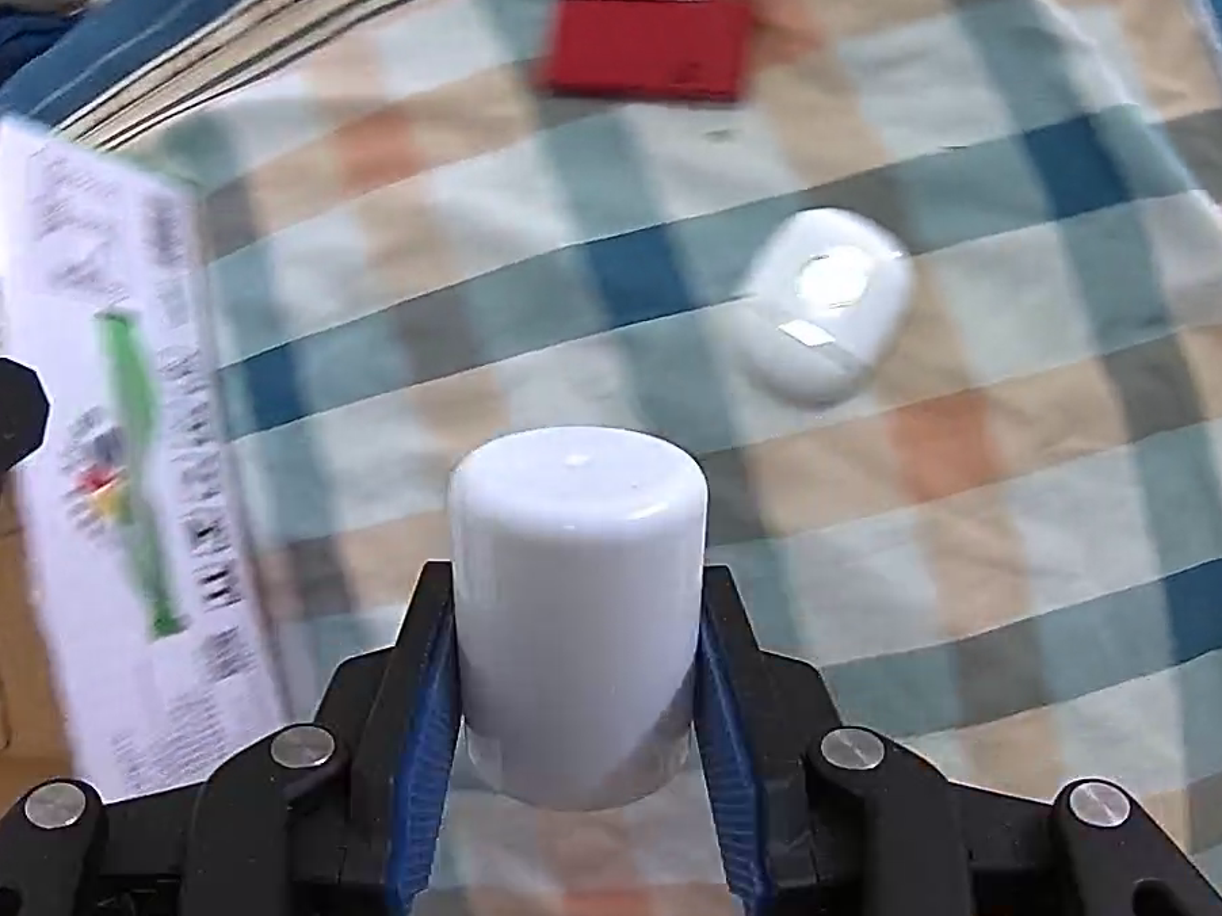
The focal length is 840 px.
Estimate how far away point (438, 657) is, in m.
0.092
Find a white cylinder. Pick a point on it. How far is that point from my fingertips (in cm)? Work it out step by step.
Where the fingertips would meet: pixel (578, 603), depth ≈ 12.9 cm
White cylinder: pixel (576, 526), depth ≈ 8.6 cm
Forward = object depth - fingertip depth = 8.6 - 12.9 = -4.3 cm
Right of the fingertips ≈ -0.1 cm
Down from the fingertips ≈ -2.1 cm
Distance = √(forward² + right² + down²) = √((-4.3)² + (-0.1)² + (-2.1)²) = 4.8 cm
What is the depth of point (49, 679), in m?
0.328
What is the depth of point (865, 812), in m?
0.065
